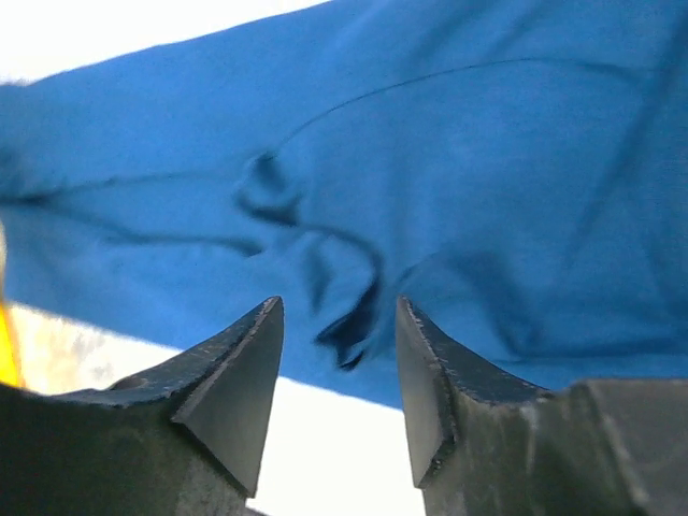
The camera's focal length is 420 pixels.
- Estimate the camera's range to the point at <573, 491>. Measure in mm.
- 37 mm
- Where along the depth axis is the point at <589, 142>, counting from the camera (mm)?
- 178 mm
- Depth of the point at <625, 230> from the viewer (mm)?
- 177 mm
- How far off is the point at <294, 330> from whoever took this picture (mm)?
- 269 mm
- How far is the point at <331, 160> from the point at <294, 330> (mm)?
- 109 mm
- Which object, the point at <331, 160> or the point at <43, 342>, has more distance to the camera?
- The point at <43, 342>
